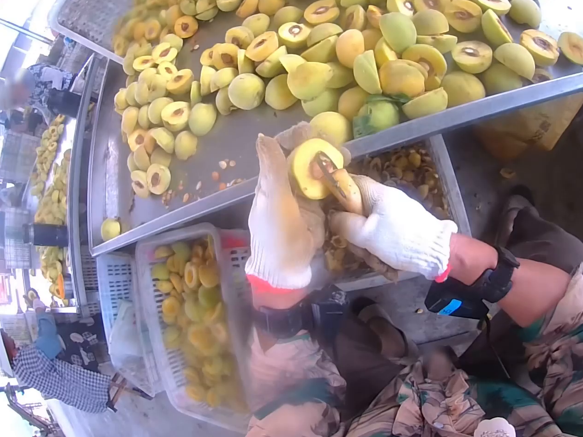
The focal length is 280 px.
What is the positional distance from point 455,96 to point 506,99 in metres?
0.067

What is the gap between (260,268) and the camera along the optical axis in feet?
0.843

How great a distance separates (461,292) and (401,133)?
18.1 cm

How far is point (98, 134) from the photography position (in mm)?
674

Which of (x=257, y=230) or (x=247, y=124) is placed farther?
(x=247, y=124)

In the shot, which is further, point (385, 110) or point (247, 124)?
point (247, 124)

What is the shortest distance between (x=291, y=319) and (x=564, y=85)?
41.4 cm

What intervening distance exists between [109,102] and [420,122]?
33.66 inches

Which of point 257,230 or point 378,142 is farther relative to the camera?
point 378,142

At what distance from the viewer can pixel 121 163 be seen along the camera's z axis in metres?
0.636

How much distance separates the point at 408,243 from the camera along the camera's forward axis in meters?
0.217

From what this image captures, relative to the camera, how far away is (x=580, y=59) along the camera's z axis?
185mm

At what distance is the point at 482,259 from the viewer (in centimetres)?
19.7

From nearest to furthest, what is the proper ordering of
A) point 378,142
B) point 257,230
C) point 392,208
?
point 392,208
point 257,230
point 378,142

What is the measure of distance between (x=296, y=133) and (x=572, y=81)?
0.345 metres

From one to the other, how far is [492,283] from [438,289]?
0.188ft

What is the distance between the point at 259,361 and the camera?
284 millimetres

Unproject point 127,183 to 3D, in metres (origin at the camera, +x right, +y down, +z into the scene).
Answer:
(-0.408, -0.076, 0.613)

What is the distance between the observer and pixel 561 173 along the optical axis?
18.67 inches

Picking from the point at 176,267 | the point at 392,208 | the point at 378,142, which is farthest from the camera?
the point at 176,267

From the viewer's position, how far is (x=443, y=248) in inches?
8.08

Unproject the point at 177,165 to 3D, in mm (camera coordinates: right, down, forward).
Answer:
(-230, -101, 527)

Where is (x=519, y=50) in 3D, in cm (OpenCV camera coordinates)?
(27.4, -20.4, 21.7)
